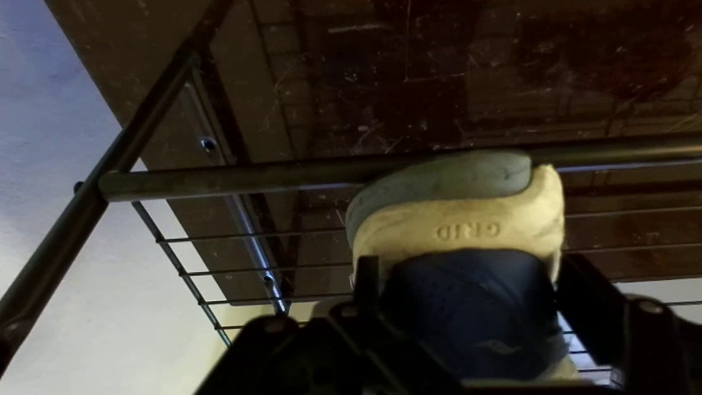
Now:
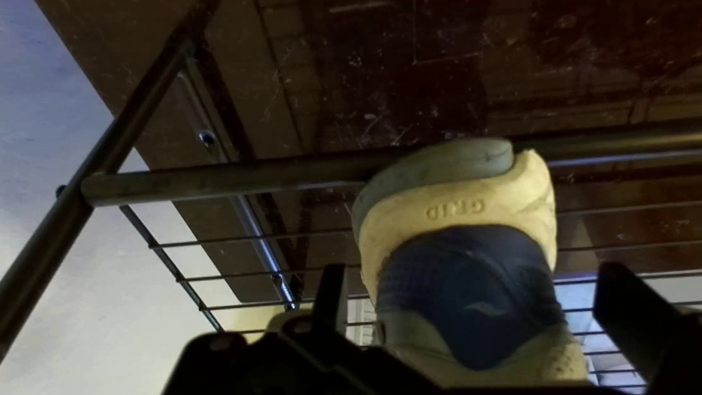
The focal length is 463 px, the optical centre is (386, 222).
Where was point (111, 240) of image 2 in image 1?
[102, 244]
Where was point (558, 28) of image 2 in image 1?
[537, 52]
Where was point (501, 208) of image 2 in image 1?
moved
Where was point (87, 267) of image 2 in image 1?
[77, 270]
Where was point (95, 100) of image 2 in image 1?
[91, 107]
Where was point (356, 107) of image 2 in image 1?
[351, 119]
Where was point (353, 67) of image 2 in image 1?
[348, 82]
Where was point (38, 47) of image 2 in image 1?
[38, 53]
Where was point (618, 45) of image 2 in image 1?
[591, 70]
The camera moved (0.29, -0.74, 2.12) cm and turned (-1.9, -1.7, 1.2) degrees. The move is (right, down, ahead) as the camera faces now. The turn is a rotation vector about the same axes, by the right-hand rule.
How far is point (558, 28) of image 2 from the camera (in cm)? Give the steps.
Match in image 1: (537, 52)
Lens distortion: small
With the camera's turn undone = (537, 52) rotated by (1.9, 1.7, -1.2) degrees = (551, 29)
Shift in x = 551 − 558 = -7 px, too small to triangulate
Estimated depth ≈ 29.7 cm
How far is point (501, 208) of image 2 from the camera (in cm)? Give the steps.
Match in image 1: it moved, so can't triangulate
Estimated depth ≈ 16.9 cm
